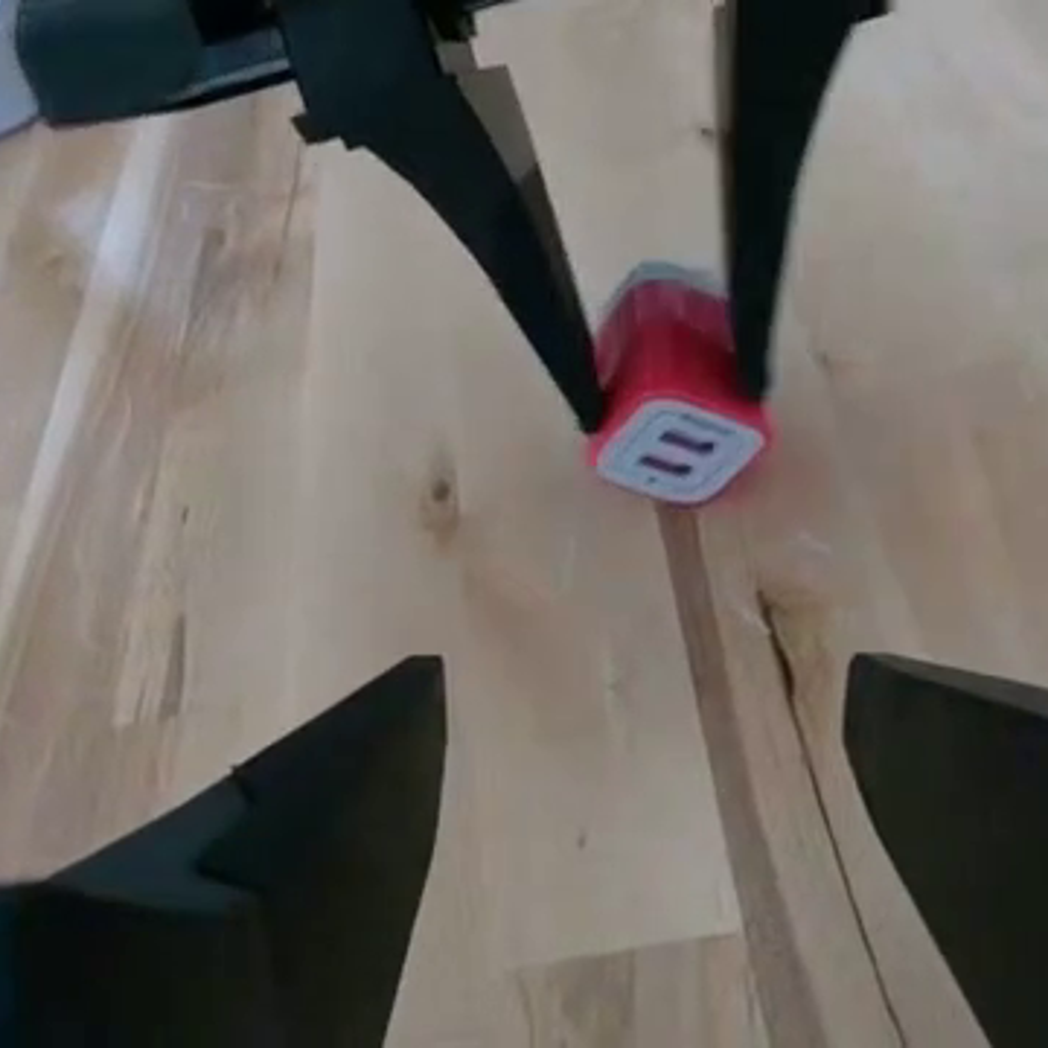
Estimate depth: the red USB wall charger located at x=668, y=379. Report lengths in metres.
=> The red USB wall charger located at x=668, y=379 lies at roughly 0.185 metres from the camera.
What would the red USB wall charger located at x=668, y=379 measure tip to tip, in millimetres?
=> Tip to tip, the red USB wall charger located at x=668, y=379 measures about 49 millimetres.
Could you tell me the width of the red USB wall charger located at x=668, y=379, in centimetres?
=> The real width of the red USB wall charger located at x=668, y=379 is roughly 2.9 centimetres.
